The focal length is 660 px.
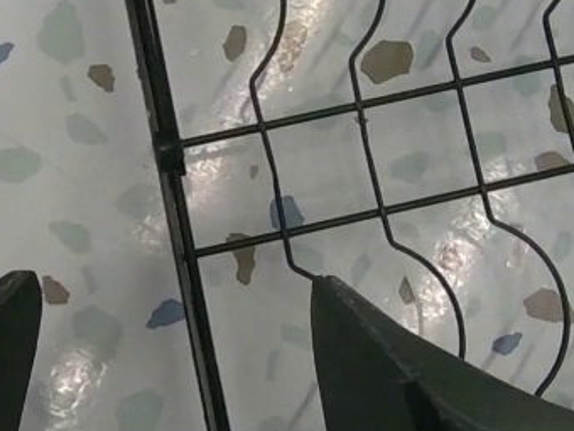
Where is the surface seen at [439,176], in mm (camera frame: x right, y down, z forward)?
(57, -15, 257)

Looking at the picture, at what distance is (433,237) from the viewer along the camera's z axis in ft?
0.84

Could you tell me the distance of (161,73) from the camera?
24.3 cm

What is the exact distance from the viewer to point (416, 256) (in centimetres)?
25.5

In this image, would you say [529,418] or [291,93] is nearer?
[529,418]

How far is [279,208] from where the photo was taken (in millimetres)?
249

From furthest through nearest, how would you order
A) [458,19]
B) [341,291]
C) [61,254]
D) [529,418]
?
[458,19] > [61,254] > [341,291] > [529,418]

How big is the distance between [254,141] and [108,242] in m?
0.07

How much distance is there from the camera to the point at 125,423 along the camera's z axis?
239 mm

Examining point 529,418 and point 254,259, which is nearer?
point 529,418

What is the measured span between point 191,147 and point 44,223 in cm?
6.2

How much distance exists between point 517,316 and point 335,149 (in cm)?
9.2

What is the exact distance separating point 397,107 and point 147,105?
0.10 metres

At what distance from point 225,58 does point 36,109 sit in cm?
7.4

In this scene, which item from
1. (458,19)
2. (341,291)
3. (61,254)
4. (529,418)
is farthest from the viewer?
(458,19)

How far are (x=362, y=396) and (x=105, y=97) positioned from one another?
0.17 metres

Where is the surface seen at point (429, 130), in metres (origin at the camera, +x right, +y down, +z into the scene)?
(0.054, -0.032, 0.257)

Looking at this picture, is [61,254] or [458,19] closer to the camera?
[61,254]

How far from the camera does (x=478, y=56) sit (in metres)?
0.26

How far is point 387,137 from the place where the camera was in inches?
10.02

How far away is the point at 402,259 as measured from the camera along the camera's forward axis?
0.833 ft

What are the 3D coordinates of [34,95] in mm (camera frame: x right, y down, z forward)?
(-95, -45, 238)

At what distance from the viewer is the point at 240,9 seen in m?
0.25
